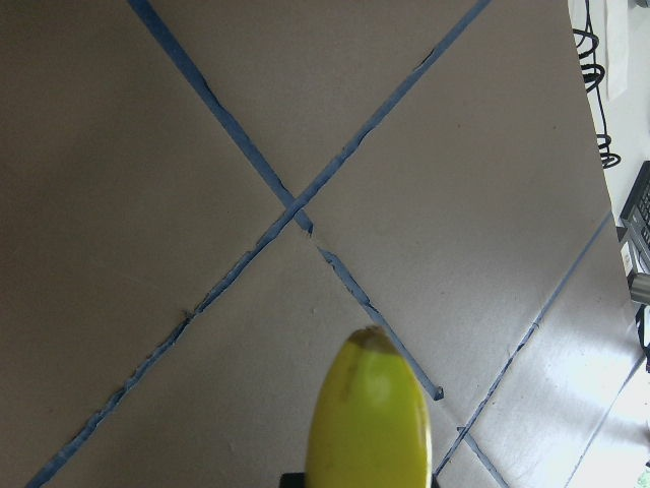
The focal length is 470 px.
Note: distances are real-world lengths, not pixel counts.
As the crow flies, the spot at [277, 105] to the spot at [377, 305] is 20.4cm.
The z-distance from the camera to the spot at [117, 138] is 27.4cm.
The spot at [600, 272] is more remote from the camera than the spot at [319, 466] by 53.5cm.
